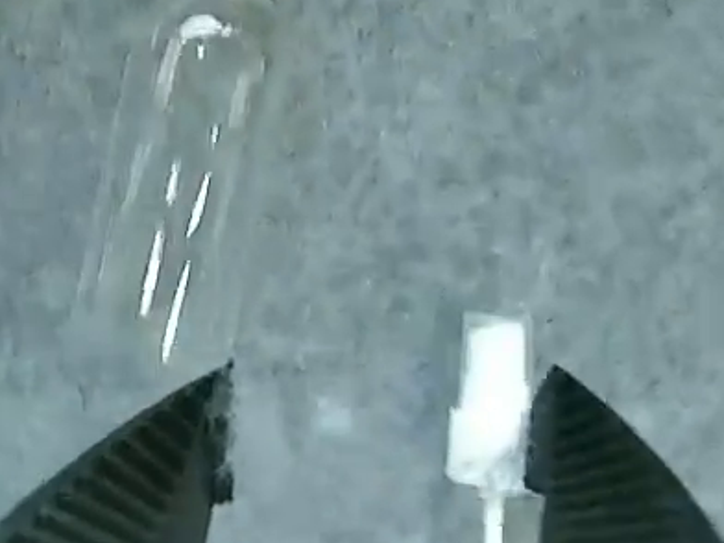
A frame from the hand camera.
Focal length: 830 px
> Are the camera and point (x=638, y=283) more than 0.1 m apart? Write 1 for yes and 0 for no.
1
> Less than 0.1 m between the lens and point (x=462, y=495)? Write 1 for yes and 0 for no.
0
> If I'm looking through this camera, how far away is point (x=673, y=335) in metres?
0.214 m.
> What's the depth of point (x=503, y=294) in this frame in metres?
0.218 m.
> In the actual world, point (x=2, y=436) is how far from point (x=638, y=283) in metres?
0.182 m.
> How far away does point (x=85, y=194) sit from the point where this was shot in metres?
0.228 m.
